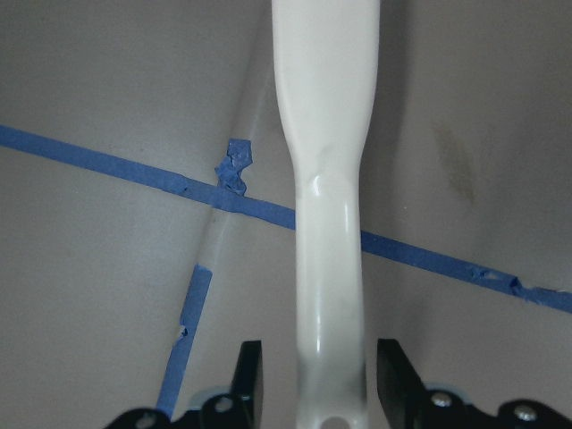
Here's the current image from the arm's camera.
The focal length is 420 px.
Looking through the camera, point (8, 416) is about 9 in away.
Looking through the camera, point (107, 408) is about 9 in away.
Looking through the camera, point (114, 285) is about 8 in away.
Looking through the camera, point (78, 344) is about 9 in away.
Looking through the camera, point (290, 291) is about 8 in away.
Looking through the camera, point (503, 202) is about 8 in away.
